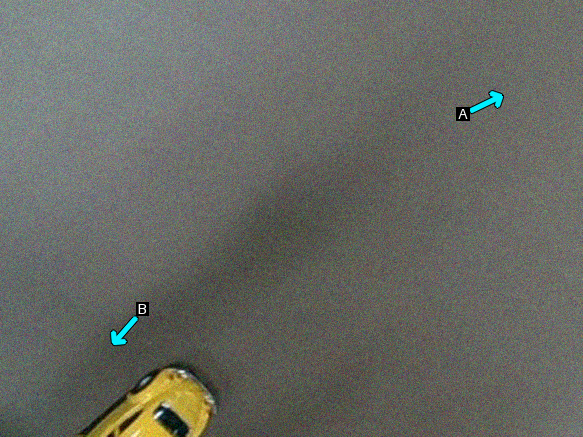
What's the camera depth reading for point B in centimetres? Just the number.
44.2
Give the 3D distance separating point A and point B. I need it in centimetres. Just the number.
26.8
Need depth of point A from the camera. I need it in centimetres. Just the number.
45.0
